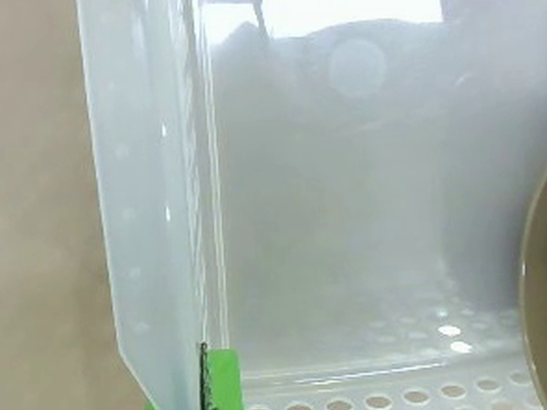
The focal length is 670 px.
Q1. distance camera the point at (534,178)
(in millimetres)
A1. Estimated at 194 millimeters.

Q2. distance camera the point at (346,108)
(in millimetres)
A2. Estimated at 177 millimeters.

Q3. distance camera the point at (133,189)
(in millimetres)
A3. Estimated at 97 millimeters.

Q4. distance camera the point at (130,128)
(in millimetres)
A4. Estimated at 94 millimeters.

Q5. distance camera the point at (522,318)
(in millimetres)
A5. Estimated at 184 millimeters.

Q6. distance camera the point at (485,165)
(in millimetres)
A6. Estimated at 189 millimeters.

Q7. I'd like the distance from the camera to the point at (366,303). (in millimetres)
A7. I'd estimate 193 millimeters.

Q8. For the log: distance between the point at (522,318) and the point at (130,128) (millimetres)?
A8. Somewhere around 136 millimeters.

